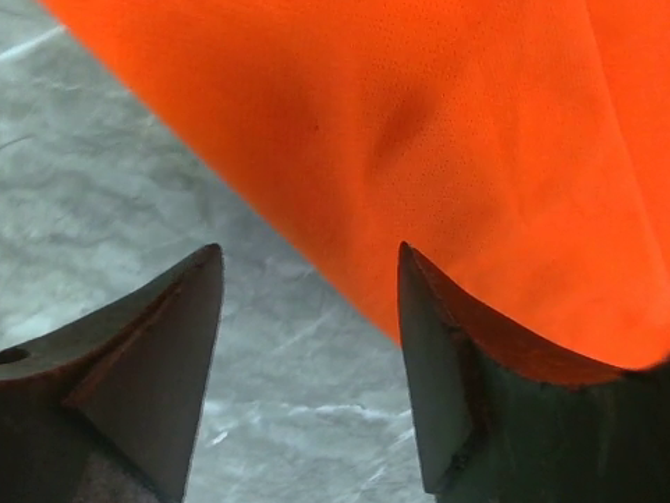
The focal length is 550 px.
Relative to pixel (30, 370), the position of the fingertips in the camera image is higher.
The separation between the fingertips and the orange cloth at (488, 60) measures 0.072m.
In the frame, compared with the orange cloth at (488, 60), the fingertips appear lower.
